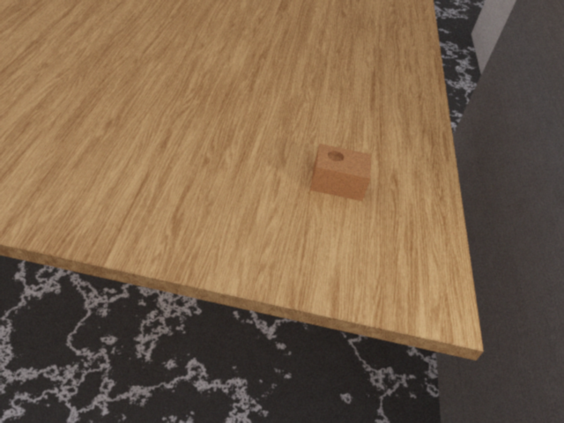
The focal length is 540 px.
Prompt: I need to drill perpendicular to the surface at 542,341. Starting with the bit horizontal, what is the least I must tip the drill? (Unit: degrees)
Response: 0

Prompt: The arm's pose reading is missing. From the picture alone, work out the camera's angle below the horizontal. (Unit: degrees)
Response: 44

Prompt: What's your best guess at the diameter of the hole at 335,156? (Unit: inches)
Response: 1.2

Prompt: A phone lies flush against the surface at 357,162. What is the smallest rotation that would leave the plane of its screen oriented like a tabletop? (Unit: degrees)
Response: 0

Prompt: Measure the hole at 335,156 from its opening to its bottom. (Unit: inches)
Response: 0.4

